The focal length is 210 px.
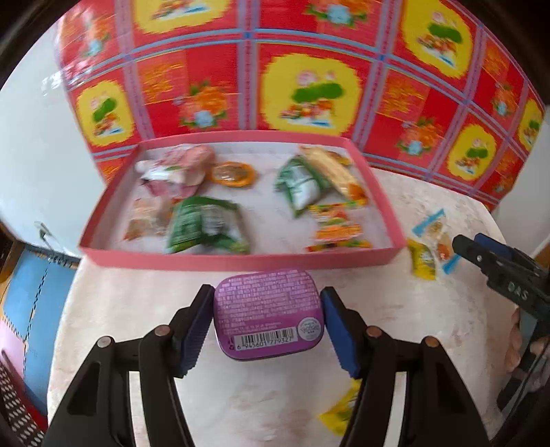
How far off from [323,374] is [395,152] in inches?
11.34

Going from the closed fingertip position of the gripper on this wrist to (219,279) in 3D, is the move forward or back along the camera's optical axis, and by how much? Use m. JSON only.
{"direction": "forward", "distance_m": 0.027}

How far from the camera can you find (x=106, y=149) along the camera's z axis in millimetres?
251

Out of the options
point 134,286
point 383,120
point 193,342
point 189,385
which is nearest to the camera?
point 193,342

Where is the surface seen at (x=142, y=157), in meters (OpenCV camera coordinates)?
(-0.164, -0.103, 0.231)

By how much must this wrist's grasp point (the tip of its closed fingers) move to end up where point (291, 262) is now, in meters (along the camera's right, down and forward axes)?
(0.018, -0.015, 0.018)

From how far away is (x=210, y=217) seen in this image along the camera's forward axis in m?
0.145

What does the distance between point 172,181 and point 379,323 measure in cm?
21.9

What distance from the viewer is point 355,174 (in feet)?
0.752

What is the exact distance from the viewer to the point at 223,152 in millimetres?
253

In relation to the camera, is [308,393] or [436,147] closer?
[308,393]

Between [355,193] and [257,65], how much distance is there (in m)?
0.172

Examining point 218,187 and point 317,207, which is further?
point 218,187

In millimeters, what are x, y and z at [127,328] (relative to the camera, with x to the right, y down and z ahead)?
(-108, 73, 126)

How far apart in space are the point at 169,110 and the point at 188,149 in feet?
0.237

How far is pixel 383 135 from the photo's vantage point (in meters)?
0.227

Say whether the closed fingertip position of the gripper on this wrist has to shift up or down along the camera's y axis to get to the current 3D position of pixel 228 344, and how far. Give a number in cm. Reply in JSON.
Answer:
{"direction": "down", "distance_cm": 2.0}

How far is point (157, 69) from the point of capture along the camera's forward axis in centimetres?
16.5

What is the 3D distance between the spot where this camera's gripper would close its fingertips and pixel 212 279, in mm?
49

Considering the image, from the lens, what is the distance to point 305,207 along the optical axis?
0.191 metres

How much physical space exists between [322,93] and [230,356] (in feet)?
0.853

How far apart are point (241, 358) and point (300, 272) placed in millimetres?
56

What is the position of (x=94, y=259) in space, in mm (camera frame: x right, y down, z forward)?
(-154, 22, 140)

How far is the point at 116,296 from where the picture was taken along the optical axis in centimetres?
14.0

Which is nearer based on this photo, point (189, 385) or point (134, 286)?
point (189, 385)

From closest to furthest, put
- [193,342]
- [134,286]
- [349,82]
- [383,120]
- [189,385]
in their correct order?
[193,342] < [189,385] < [134,286] < [349,82] < [383,120]

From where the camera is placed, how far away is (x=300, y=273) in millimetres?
115
